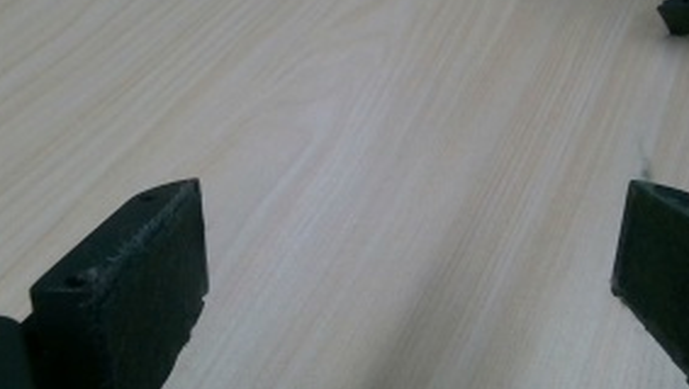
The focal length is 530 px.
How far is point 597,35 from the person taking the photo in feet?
0.811

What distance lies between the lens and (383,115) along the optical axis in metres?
0.222

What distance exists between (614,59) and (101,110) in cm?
23.0

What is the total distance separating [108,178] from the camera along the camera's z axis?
0.679 ft

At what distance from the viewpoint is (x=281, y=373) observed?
0.552 feet

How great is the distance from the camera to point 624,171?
20.6cm

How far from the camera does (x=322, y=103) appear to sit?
0.225m

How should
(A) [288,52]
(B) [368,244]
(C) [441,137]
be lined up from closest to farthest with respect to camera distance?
(B) [368,244] < (C) [441,137] < (A) [288,52]

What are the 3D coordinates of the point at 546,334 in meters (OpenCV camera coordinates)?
(0.067, 0.046, 0.173)

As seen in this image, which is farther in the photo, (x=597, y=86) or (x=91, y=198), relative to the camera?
(x=597, y=86)

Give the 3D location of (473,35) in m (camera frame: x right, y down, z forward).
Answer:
(0.062, -0.076, 0.247)

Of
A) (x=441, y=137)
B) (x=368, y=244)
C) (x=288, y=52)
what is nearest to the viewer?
(x=368, y=244)

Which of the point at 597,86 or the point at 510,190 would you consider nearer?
the point at 510,190

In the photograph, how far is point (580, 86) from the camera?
0.230 metres

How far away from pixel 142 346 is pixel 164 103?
17.0 cm

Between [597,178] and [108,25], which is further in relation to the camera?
[108,25]

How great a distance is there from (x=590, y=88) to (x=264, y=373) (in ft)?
0.592

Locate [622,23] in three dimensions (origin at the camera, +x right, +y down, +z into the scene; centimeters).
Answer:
(13.7, -8.5, 25.1)

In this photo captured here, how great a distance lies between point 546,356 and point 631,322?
0.108 feet

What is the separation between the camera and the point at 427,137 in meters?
0.215

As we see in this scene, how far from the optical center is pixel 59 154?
0.213 meters

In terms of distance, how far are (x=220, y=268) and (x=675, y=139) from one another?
19.0 cm

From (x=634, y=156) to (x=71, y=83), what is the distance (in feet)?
0.789
